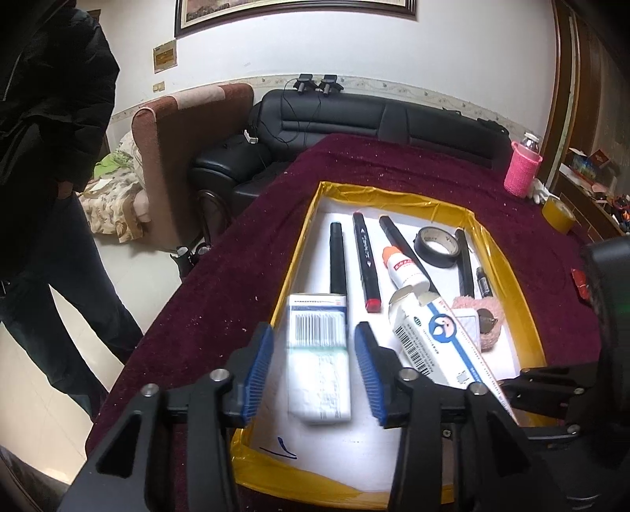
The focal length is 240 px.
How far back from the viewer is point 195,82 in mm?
1440

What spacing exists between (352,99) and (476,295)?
4.916ft

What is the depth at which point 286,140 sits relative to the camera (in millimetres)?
1391

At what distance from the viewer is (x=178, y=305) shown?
7.79 inches

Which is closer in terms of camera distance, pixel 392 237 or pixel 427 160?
pixel 392 237

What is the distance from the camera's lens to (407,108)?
1.21 metres

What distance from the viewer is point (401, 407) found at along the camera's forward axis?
0.07m

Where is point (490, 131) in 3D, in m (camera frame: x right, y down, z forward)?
(1.195, -0.905, 1.128)

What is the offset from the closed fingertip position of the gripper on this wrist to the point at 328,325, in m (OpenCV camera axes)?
(0.009, 0.003, 0.016)

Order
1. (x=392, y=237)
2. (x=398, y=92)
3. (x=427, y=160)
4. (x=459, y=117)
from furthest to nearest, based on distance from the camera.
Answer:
(x=398, y=92) → (x=459, y=117) → (x=427, y=160) → (x=392, y=237)

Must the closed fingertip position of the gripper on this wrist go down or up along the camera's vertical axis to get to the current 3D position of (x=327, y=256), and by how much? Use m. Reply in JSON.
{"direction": "up", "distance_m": 0.043}

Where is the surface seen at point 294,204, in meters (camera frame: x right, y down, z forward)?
(-0.028, -0.083, 0.329)

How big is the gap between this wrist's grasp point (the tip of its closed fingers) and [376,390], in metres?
0.06

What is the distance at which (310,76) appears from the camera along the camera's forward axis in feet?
4.21

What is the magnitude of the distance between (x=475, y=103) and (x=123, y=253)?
274.1cm

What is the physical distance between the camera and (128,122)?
171.2 cm

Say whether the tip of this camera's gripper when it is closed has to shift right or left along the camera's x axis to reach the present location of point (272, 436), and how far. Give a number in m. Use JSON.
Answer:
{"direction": "left", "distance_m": 0.027}

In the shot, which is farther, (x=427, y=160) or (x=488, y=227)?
(x=427, y=160)

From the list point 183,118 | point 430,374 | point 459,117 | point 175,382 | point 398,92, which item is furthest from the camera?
point 398,92

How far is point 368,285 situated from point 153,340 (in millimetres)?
200

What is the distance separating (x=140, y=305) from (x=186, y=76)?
189.4cm

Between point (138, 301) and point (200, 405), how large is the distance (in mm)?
1385

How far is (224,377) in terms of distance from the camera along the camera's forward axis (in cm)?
7.6

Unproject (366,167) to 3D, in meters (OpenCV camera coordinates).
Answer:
(0.109, -0.203, 0.468)

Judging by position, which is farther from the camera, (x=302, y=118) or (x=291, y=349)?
(x=302, y=118)

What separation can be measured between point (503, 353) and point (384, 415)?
0.19 meters

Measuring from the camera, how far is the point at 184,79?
141.9 centimetres
